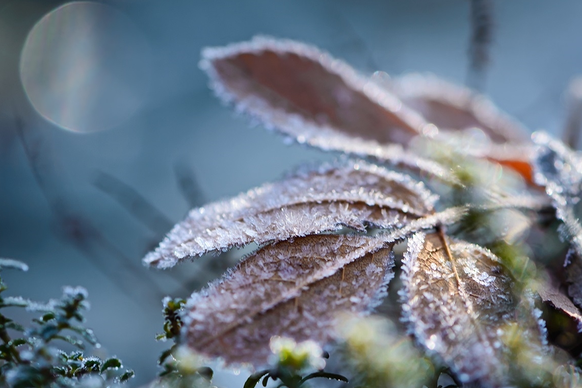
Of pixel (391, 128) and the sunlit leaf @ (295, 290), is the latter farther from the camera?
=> no
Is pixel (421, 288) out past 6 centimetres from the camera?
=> yes
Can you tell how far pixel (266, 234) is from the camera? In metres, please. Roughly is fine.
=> Roughly 0.13 metres.
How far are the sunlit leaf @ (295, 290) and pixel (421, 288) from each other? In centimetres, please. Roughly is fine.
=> Around 2 centimetres, point to point.
